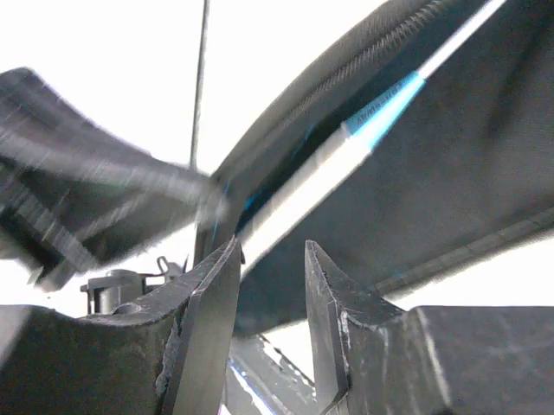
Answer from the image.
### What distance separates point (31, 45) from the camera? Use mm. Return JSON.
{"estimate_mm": 585}

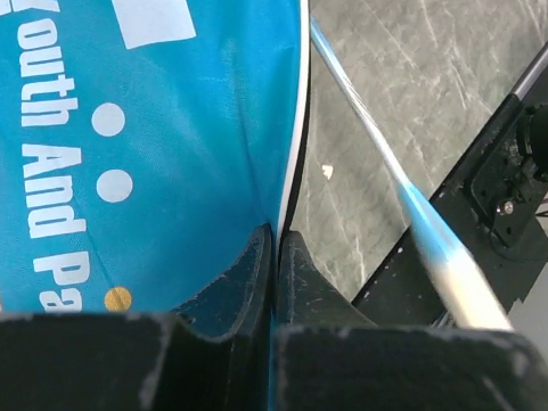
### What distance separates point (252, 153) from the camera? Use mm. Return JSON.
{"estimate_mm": 151}

